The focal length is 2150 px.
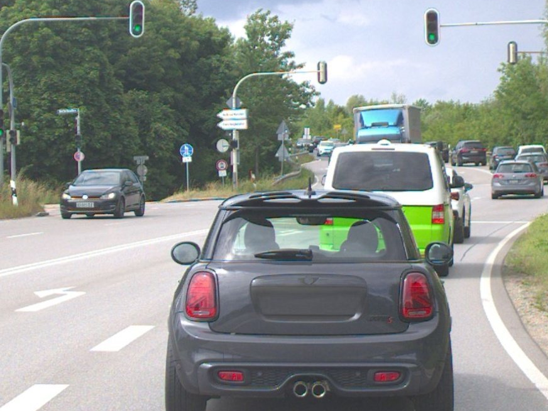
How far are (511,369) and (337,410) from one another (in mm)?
5020

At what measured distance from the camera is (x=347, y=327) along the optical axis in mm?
12280

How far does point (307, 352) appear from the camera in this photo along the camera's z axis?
12152 millimetres

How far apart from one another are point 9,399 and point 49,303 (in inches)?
418

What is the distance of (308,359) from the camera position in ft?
40.0

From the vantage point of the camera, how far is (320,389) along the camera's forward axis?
1309 cm

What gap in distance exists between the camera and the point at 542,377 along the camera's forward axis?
53.4 feet

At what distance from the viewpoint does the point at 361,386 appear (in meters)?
12.2

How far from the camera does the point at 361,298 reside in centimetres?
1232

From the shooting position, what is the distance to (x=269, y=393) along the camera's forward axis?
12.2m

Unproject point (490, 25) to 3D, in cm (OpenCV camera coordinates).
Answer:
(618, -510, 6160)

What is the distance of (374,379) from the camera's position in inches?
478

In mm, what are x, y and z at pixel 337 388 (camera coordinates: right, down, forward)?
(364, 1047, 12392)

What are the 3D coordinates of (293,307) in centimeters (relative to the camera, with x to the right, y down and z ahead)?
(11, 58, 1227)

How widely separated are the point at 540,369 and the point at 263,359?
5.16 meters
